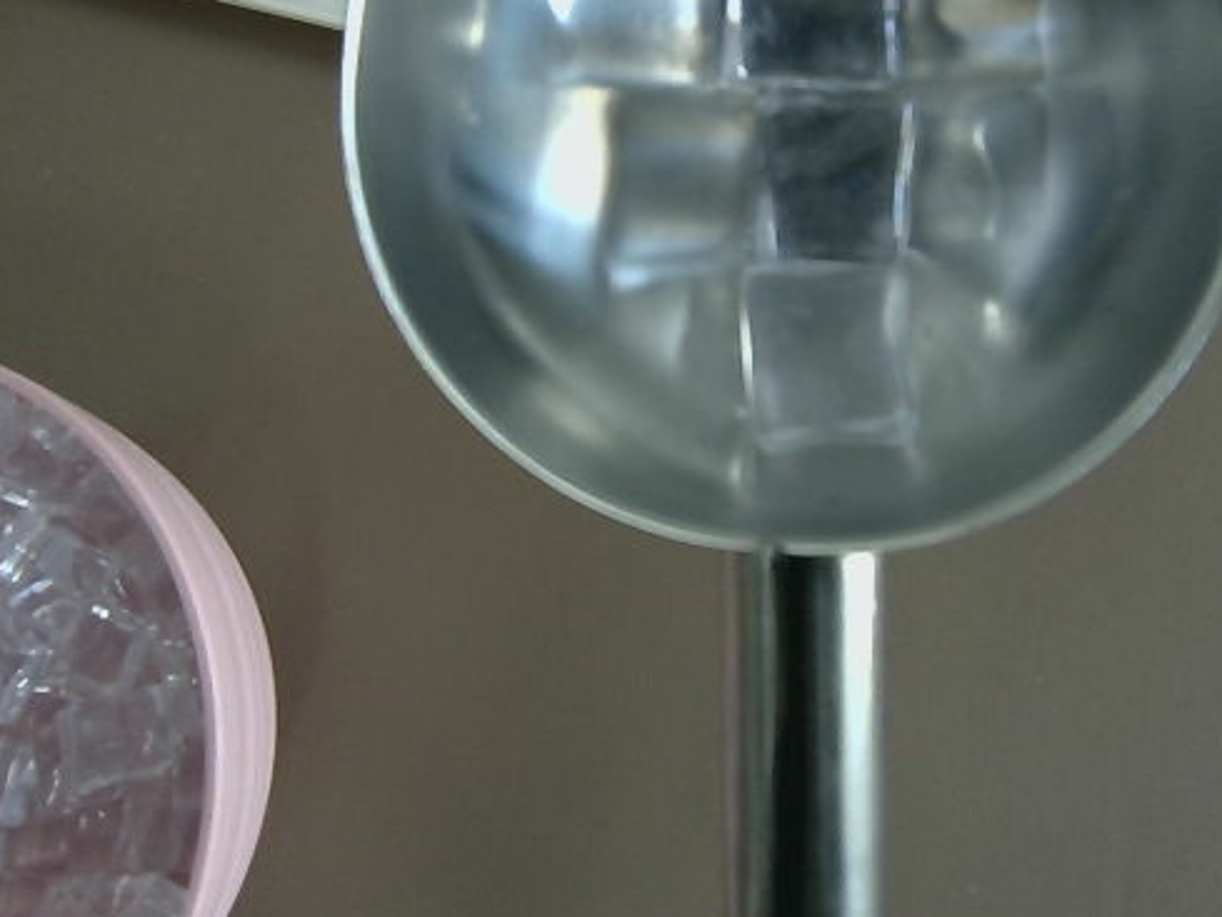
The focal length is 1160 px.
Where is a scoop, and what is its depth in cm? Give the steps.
Position in the image: (805, 118)
Endpoints: (431, 369), (1183, 369)
Size in pixels = 1183 - 431 = 752 px
Actual size ≈ 7.6 cm
Depth = focal length * actual size / size in pixels = 1160 * 7.6 / 752 = 11.7 cm
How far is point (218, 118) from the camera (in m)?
0.376
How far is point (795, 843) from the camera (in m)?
0.103
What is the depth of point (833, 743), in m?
0.102
